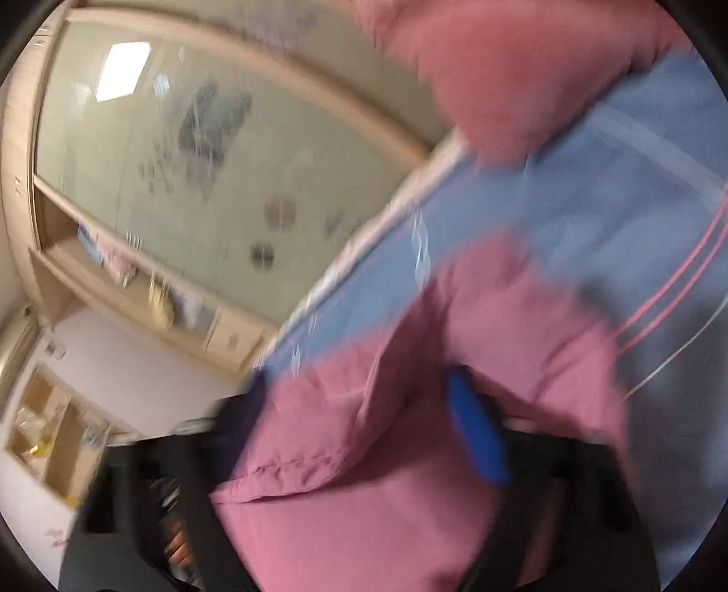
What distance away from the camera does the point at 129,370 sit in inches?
59.49

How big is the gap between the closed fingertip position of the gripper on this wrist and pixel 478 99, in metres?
0.288

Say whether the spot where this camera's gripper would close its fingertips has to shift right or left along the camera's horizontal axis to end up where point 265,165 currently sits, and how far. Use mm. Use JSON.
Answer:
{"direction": "left", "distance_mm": 237}

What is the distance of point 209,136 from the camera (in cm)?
54.8

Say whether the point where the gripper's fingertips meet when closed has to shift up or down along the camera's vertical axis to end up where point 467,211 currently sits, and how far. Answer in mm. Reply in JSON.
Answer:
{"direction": "up", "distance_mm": 145}

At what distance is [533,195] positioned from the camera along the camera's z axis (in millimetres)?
238

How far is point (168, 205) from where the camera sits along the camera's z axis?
0.672 m

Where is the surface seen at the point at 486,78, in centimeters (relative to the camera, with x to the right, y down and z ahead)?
(12.5, -21.6, 19.2)

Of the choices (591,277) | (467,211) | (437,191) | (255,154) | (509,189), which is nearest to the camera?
(591,277)

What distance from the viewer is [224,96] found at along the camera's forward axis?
1.570ft

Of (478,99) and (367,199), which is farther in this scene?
(367,199)

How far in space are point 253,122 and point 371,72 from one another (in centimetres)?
29.7

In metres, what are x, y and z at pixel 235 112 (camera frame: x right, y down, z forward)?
(-0.297, -0.438, 0.512)

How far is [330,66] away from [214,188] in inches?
17.18

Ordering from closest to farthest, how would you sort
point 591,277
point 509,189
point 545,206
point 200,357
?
point 591,277
point 545,206
point 509,189
point 200,357

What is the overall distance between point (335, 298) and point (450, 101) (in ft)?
1.319

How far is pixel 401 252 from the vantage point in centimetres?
41.6

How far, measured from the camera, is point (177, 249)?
781mm

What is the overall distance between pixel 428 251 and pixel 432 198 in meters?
0.121

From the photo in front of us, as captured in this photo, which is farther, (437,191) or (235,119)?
(235,119)

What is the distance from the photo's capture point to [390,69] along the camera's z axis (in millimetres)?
467

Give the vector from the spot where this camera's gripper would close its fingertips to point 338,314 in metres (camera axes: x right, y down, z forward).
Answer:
(-0.039, -0.005, 0.363)

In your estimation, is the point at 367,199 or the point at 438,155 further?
the point at 367,199

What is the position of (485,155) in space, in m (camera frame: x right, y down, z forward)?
(0.155, -0.175, 0.290)

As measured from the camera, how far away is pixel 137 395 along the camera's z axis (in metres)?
1.457

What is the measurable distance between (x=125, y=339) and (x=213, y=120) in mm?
1985

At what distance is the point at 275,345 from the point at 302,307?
0.144m
